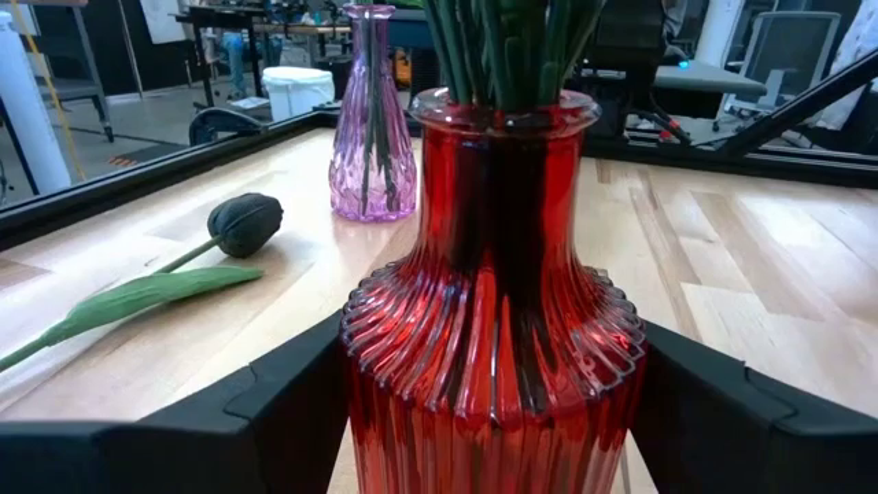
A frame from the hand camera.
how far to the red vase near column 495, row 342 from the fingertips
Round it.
4 cm
